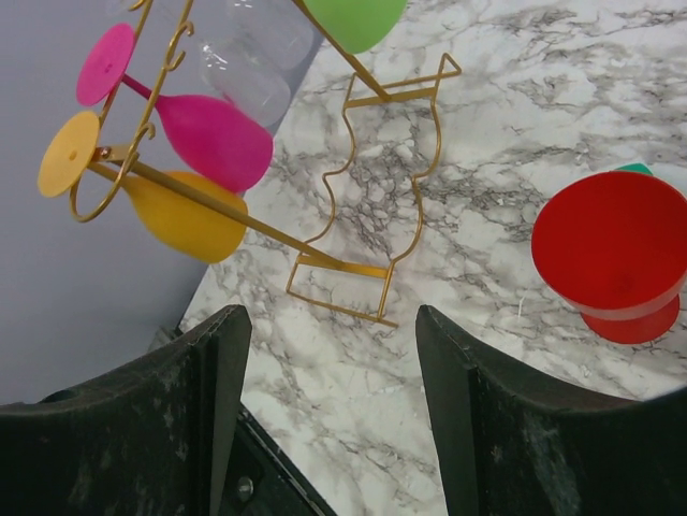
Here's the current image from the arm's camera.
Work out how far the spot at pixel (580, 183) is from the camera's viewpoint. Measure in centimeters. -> Maybe 25.9 centimeters.
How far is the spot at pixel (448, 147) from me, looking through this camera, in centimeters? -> Roughly 53.2 centimeters from the viewpoint.
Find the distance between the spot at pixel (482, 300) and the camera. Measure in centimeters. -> The depth is 44.7 centimeters.
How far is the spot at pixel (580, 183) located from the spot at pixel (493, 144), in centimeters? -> About 25.2 centimeters, straight-line.
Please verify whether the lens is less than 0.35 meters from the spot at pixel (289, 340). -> nope
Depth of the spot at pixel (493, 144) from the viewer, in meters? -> It's about 0.493 meters away.
